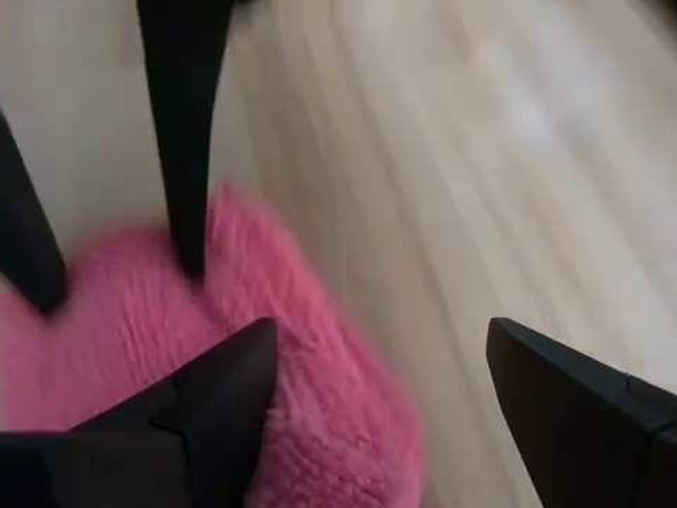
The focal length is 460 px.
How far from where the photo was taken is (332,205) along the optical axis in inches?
6.61

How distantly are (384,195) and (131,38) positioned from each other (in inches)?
4.71

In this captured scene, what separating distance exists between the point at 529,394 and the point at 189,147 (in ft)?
0.295

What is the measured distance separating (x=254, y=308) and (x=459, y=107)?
5.61 inches

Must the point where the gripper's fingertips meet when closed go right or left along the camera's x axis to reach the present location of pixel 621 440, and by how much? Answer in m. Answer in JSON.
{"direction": "right", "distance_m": 0.027}

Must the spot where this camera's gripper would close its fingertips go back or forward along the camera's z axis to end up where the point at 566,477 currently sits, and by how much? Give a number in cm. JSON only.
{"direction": "back", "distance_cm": 3.3}

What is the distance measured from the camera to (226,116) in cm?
17.7

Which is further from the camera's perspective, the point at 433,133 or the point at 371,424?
the point at 433,133

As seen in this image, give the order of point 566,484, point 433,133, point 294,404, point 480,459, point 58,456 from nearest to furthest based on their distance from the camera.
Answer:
point 58,456 < point 566,484 < point 294,404 < point 480,459 < point 433,133

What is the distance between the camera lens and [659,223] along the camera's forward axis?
0.197 meters

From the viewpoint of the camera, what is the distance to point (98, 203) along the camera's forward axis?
150mm

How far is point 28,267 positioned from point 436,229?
0.127 m

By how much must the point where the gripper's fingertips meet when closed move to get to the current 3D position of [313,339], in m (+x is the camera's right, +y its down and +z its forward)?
(-0.019, 0.002, 0.002)

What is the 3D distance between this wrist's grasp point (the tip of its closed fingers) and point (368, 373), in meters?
0.014

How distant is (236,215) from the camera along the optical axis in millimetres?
125

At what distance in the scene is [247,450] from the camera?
0.276 feet

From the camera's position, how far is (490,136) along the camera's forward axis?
20.1 cm

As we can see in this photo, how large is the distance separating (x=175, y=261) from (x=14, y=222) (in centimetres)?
3.5

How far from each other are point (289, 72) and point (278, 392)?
5.60 inches

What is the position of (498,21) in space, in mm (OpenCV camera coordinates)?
(86, -124, 242)

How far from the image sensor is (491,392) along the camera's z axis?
147 millimetres

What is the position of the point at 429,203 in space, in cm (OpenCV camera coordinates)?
(3.5, -1.9, 17.7)

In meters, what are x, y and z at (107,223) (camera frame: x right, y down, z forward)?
(-0.073, -0.010, 0.148)

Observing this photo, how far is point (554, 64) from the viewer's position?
0.235 meters

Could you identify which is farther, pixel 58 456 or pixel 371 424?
pixel 371 424

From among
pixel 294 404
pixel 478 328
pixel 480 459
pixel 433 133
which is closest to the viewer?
pixel 294 404

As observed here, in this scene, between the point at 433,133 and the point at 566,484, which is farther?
the point at 433,133
